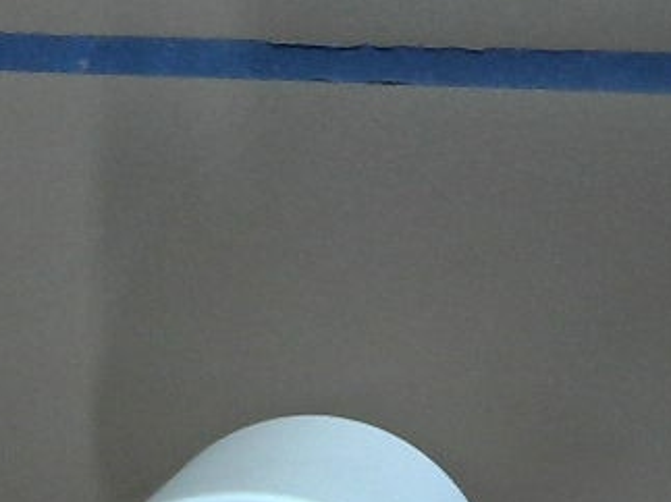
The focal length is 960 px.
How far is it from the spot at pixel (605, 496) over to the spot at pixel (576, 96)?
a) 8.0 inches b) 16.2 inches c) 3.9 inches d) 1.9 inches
c
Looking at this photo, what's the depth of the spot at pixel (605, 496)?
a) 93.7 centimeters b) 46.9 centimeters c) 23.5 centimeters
c
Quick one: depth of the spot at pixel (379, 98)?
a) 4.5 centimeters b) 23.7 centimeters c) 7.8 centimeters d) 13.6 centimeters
b
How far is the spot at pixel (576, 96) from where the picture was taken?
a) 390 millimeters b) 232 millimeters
b
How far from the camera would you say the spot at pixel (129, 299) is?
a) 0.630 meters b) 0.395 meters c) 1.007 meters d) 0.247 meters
d
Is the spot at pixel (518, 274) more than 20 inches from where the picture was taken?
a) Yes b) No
b
